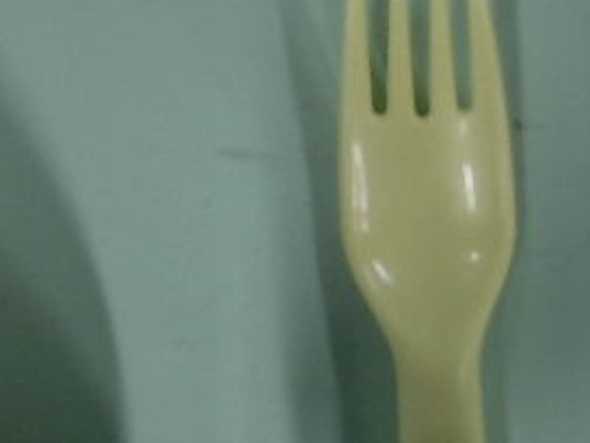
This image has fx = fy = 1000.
### So how far is pixel [524, 327] from pixel [418, 117], in m?
0.038

### Locate the fork and estimate the distance from the camera (m). If it isn't there, say "N/A".
[426, 215], 0.149 m

